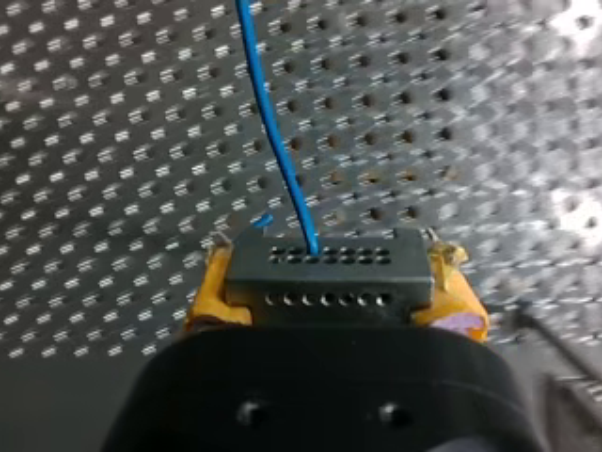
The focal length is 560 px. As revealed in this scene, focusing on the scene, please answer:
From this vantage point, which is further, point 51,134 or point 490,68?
point 51,134

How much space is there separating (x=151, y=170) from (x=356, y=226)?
11.6 centimetres

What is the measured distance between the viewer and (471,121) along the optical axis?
0.289 meters

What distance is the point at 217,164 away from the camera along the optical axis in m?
0.310

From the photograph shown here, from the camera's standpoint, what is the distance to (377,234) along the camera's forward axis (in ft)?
0.996

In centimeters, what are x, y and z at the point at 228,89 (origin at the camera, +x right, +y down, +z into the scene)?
(-3.8, -7.2, 30.6)

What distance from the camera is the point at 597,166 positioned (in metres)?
0.283

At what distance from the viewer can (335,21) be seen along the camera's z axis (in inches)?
11.52

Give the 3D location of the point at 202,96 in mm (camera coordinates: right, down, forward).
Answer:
(-52, -68, 306)

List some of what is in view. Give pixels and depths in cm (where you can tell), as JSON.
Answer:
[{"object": "perforated bench", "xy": [72, 189], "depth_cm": 32.5}, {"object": "black connector", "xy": [326, 264]}]

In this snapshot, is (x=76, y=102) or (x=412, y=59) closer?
(x=412, y=59)

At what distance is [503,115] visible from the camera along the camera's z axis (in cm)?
28.7

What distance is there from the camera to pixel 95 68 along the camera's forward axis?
313mm

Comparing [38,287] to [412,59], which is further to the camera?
[38,287]

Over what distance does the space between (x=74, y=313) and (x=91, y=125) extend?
4.28 inches

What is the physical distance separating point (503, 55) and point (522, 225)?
0.087 metres

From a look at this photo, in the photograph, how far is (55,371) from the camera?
0.344 meters

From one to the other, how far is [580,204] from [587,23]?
89 mm
